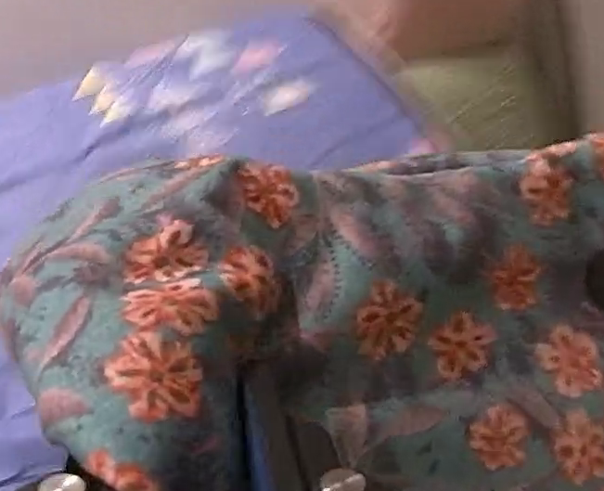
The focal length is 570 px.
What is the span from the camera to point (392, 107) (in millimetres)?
945

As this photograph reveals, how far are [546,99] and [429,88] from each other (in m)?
0.353

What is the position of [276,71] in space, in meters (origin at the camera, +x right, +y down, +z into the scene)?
(-0.039, -0.297, 0.947)

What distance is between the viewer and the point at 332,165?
85.5 centimetres

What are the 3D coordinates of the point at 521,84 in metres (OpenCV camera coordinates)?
(0.466, -0.323, 1.090)

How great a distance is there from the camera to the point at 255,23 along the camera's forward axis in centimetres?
101.2

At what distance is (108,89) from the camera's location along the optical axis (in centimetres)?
87.6

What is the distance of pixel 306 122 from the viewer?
0.897 m

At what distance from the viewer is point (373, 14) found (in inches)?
44.34

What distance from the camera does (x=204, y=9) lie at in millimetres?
998

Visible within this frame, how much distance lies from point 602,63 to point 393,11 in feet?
1.580

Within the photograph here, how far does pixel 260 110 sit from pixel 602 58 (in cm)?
76.4

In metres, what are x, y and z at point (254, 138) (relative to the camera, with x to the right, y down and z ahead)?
(-0.071, -0.163, 0.862)

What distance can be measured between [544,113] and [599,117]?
14.0 centimetres

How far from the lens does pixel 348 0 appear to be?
113.4cm

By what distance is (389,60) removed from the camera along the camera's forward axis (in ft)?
3.337
